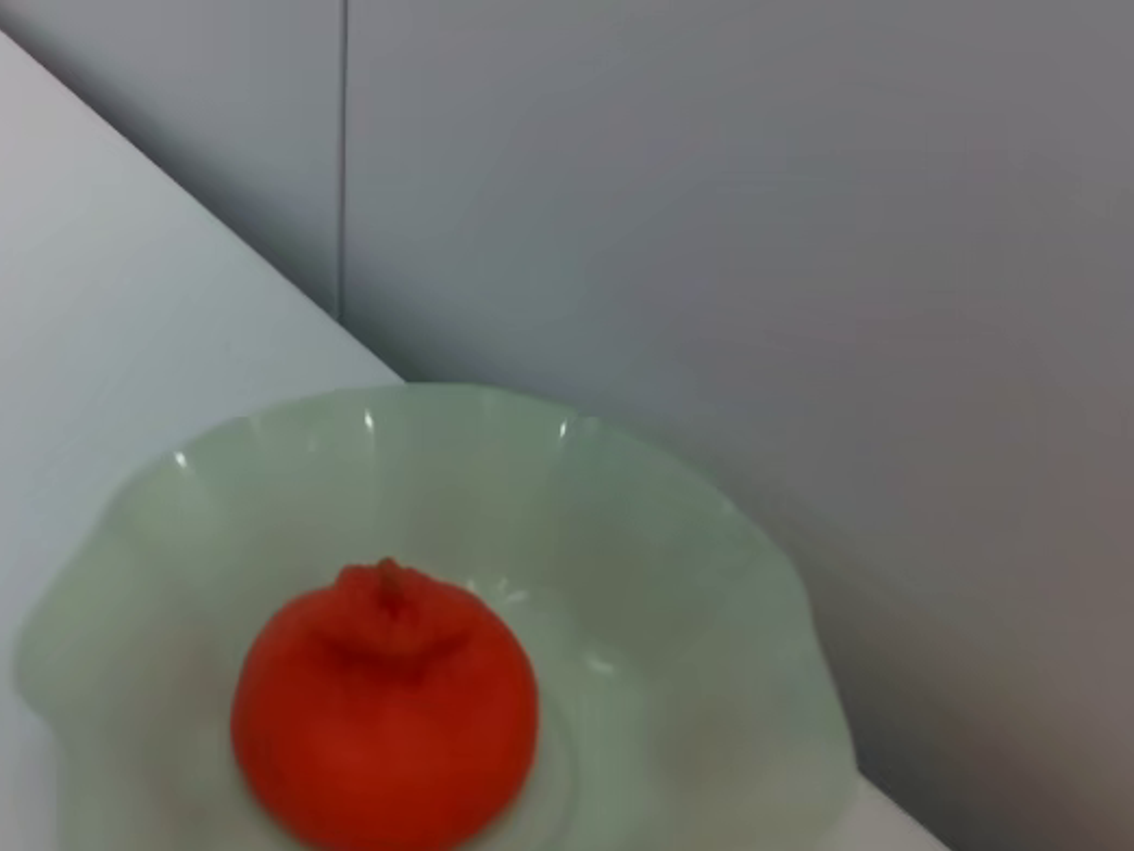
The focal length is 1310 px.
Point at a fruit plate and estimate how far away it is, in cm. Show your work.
Location: (683, 797)
Edge pixels: (59, 811), (806, 602)
Size in the image = sqrt((806 - 59)^2 + (811 - 602)^2) = 776 px
Actual size: about 20.6 cm
Distance = focal length * actual size / size in the image = 1310 * 20.6 / 776 = 34.8 cm
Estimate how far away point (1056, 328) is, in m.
0.31
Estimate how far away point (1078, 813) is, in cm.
37.8
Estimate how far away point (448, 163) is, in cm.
45.8
